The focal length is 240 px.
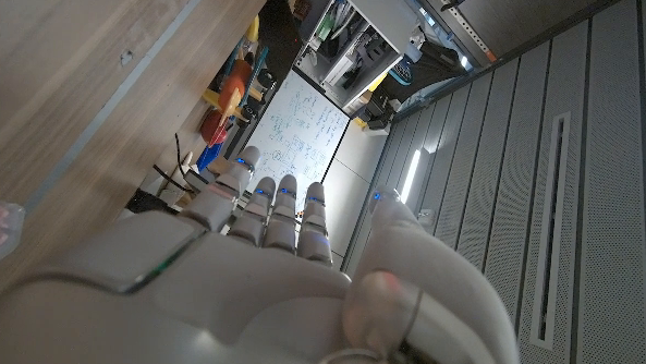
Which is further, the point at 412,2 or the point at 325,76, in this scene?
the point at 325,76

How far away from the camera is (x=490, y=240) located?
1338 millimetres

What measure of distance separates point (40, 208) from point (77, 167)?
0.155ft

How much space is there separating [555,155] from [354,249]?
1.569m

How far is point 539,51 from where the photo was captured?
1609mm

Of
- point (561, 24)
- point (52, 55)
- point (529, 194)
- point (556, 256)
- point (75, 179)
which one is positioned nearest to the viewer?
point (52, 55)

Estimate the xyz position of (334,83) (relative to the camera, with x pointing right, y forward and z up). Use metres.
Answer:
(0.111, 2.233, 0.829)

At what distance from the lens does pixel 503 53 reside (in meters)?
1.783

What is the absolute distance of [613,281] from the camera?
0.895m

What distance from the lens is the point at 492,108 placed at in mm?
1729

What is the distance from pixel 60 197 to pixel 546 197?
1705 mm

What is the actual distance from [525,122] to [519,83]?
33.0cm

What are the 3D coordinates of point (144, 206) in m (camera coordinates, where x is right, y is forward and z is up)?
(-0.372, 0.510, -0.048)

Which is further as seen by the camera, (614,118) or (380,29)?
(380,29)

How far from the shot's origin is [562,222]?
1.103 meters

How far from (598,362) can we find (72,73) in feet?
5.017

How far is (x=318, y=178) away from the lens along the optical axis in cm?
211.9

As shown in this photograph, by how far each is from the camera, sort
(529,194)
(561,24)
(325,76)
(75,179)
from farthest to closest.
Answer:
(325,76) → (561,24) → (529,194) → (75,179)

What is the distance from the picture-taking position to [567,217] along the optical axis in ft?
3.610

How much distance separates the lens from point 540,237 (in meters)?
1.150

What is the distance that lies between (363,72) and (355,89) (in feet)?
0.479

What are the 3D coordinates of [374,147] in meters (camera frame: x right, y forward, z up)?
(0.547, 2.572, 0.334)

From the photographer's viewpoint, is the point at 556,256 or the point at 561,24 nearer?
the point at 556,256
